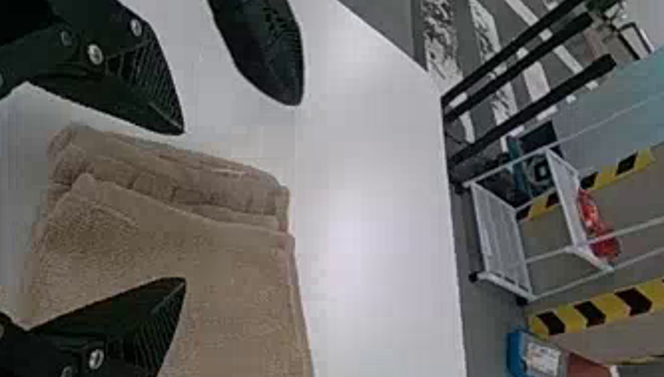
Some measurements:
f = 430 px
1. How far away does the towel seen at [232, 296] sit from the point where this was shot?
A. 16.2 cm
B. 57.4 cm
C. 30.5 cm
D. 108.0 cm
C
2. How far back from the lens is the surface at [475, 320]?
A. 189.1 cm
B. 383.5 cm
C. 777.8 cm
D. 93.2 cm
A
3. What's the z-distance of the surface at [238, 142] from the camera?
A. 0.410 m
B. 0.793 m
A
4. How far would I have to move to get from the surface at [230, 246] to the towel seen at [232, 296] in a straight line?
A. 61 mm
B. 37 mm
B
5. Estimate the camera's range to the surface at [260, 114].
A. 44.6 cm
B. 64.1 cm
A
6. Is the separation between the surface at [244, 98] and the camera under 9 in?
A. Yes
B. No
B
